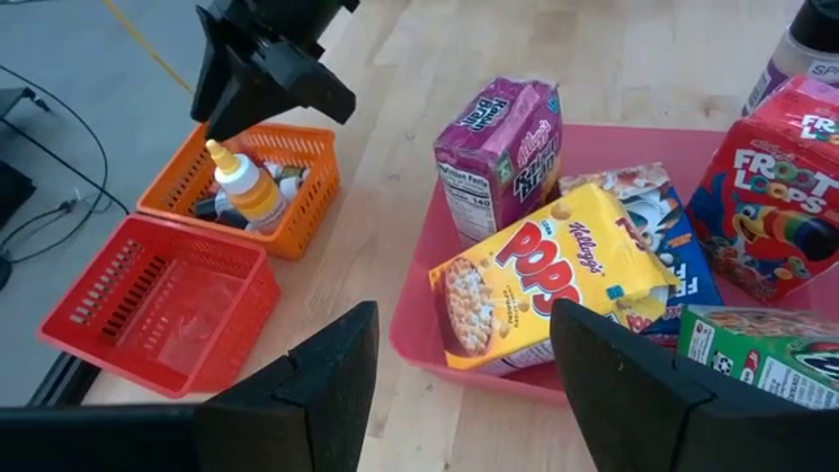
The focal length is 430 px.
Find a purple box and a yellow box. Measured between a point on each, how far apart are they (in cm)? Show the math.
Purple box: at (496, 148), depth ~ 22.4 cm
Yellow box: at (566, 255), depth ~ 23.1 cm
Offset in the image plane ~ 6.9 cm
Depth offset = 23.1 - 22.4 = 0.7 cm
Total distance = sqrt(offset in the image plane**2 + depth offset**2) = sqrt(6.9**2 + 0.7**2) = 6.9 cm
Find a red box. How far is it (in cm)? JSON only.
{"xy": [764, 202], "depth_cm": 22.2}
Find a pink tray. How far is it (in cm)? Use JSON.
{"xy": [601, 148], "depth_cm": 30.1}
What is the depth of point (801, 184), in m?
0.201
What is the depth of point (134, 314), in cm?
36.4
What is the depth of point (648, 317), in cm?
21.9
